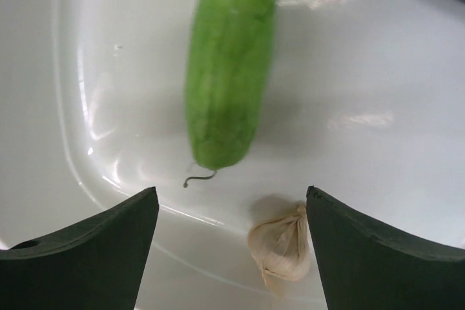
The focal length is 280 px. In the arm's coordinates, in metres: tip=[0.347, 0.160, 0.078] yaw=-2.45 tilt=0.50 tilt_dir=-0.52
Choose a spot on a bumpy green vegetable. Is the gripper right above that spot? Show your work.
Bumpy green vegetable: at (233, 22)
Where the gripper would land: (242, 162)
Error right in the image ~ -0.004 m
Error up in the image ~ 0.083 m
Image right, in the arm's axes = (cos(yaw), sin(yaw)) = (cos(-2.45), sin(-2.45)) = (-0.770, -0.638)
Image up, in the arm's axes = (-sin(yaw), cos(yaw)) = (0.638, -0.770)
Move = error right * image right + error up * image up = -0.004 * (-0.770, -0.638) + 0.083 * (0.638, -0.770) = (0.056, -0.061) m
Goal = tip + move = (0.347, 0.160) + (0.056, -0.061) = (0.403, 0.099) m
Length of the move = sqrt(0.056**2 + (-0.061)**2) = 0.083 m
Lined up (within 0.02 m)? 0.083 >= 0.02, so no
